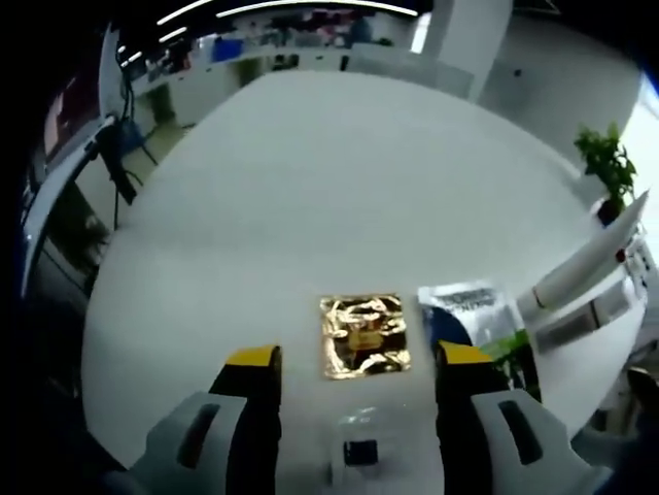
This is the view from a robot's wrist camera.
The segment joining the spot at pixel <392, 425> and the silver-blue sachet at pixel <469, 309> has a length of 11.7 centimetres.
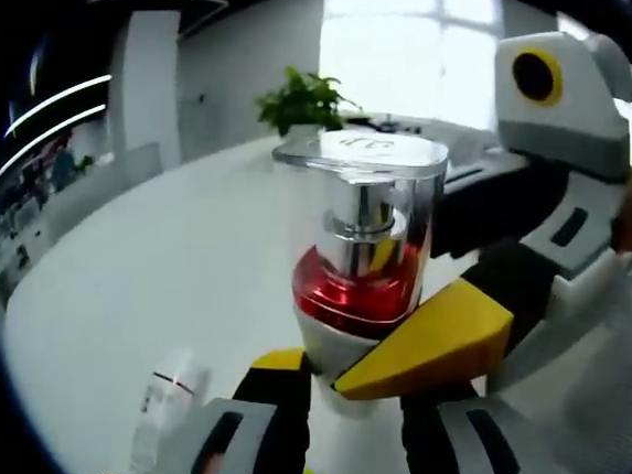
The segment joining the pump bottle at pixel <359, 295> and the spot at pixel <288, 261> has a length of 26.3 centimetres.
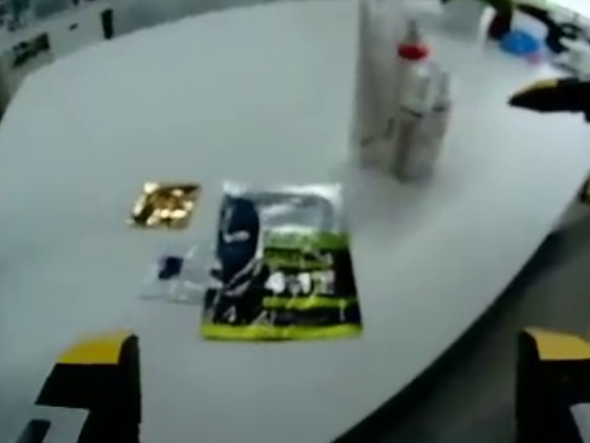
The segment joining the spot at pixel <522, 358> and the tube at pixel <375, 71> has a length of 26.5 centimetres.
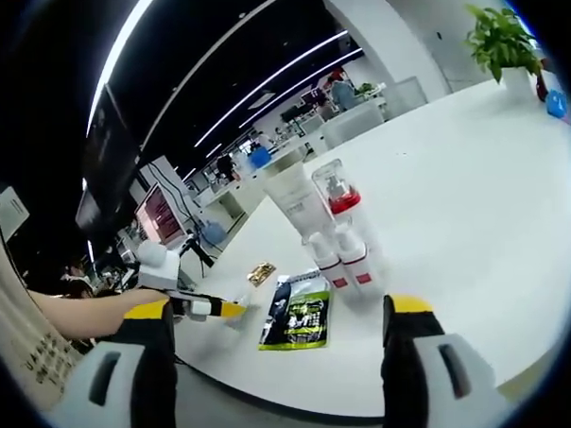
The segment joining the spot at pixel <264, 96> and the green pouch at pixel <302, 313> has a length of 575.8 centimetres.
